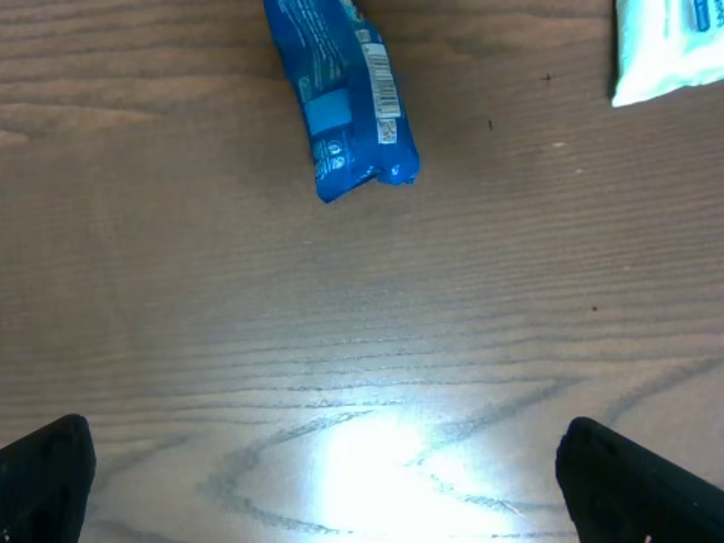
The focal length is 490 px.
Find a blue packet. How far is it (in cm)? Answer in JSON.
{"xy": [329, 44], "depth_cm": 23.2}
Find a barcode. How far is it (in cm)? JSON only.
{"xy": [376, 58], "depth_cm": 23.3}
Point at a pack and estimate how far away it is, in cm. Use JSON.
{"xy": [696, 42], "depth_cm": 25.3}
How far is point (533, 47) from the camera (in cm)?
25.9
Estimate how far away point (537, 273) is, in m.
0.27
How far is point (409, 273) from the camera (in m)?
0.27
